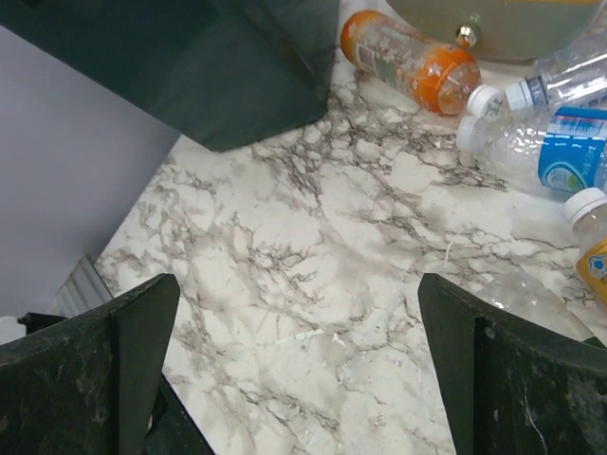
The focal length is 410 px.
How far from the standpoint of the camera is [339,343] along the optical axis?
0.398 m

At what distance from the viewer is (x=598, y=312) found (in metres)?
0.289

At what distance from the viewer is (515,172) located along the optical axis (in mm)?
359

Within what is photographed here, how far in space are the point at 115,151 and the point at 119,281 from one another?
0.229 m

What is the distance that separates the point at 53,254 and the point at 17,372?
2.495ft

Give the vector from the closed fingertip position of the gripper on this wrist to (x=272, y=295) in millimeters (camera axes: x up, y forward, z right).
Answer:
(-58, 320, -32)

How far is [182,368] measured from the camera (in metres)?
0.505

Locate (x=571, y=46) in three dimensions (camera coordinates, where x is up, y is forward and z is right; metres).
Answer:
(0.156, 0.346, 0.231)

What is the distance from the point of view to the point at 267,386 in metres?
0.426

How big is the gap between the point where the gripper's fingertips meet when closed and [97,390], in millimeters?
73

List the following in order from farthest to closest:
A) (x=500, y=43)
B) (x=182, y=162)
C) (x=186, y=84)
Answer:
(x=182, y=162) → (x=186, y=84) → (x=500, y=43)

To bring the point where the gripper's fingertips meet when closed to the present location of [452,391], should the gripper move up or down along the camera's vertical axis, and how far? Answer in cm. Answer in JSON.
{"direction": "down", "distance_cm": 2.8}

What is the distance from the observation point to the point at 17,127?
61.8 centimetres

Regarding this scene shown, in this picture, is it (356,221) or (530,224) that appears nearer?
(530,224)

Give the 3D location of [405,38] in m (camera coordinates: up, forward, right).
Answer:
(0.196, 0.422, 0.105)

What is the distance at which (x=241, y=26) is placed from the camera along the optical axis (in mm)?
400

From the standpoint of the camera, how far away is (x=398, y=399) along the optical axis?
0.346 metres

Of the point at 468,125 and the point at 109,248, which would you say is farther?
the point at 109,248

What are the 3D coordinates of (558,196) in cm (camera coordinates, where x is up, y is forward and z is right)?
(2.6, 33.6, 21.3)

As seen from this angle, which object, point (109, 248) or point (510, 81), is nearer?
point (510, 81)

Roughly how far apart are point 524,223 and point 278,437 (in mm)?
301

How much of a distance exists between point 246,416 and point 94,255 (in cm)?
48.7

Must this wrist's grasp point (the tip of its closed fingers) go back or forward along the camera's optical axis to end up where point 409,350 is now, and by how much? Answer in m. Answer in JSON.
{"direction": "forward", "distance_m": 0.208}

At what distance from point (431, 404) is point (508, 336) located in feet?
0.918

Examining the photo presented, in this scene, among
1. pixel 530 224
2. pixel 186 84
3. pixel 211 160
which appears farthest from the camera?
pixel 211 160

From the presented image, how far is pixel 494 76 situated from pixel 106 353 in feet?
1.453

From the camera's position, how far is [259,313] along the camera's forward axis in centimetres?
47.1
